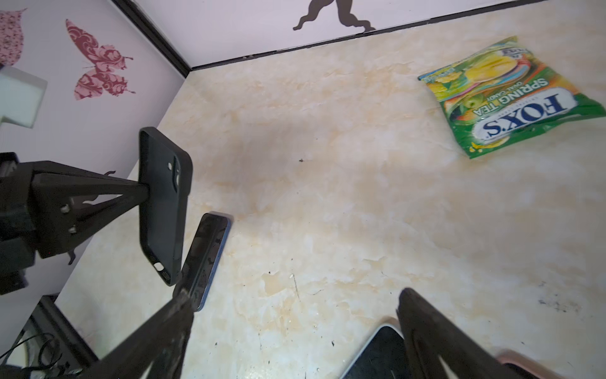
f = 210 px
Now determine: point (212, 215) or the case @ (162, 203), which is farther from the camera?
Point (212, 215).

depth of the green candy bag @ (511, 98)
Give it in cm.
Approximately 26.1 cm.

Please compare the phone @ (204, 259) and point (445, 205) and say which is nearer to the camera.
Point (445, 205).

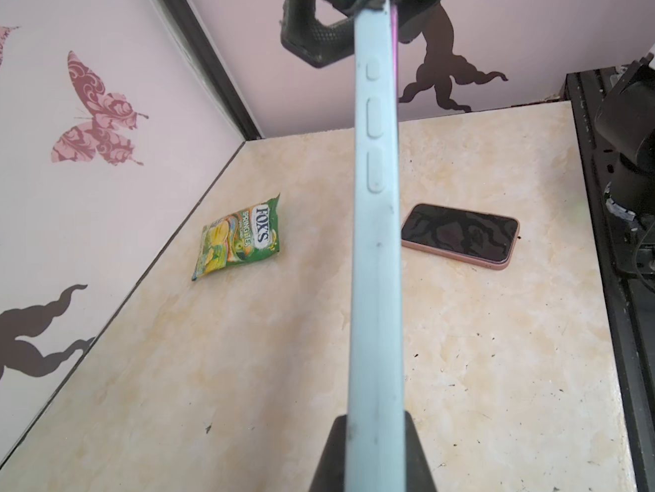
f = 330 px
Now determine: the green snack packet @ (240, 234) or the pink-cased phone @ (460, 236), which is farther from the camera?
The green snack packet.

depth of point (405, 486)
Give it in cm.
Approximately 6.3 cm.

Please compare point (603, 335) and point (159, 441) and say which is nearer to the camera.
Point (603, 335).

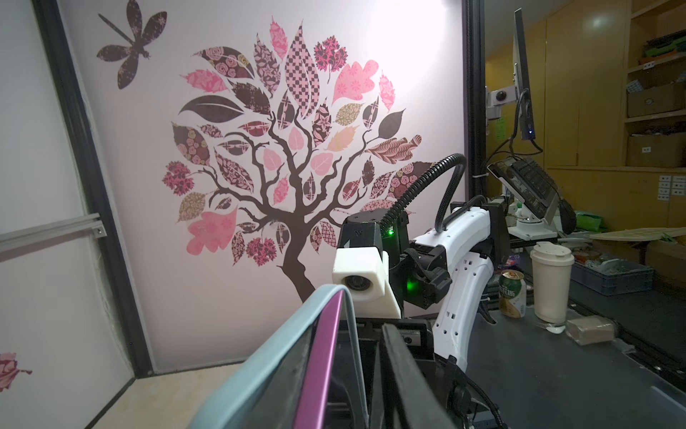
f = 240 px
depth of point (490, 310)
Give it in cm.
Approximately 72.4 cm.

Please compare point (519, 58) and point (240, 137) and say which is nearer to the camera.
Point (519, 58).

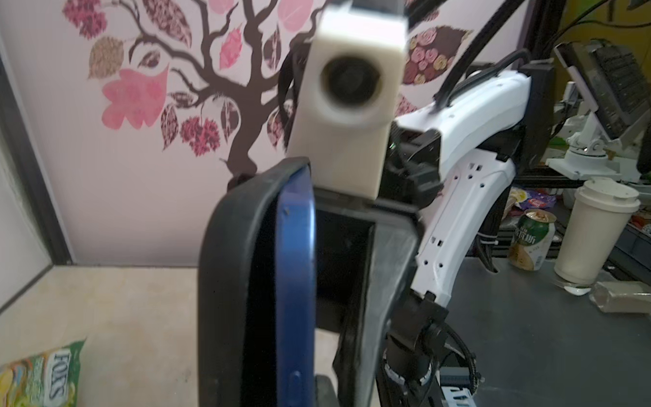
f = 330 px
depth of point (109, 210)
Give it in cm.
Approximately 72.8 cm.

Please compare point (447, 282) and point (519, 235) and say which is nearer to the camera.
Point (447, 282).

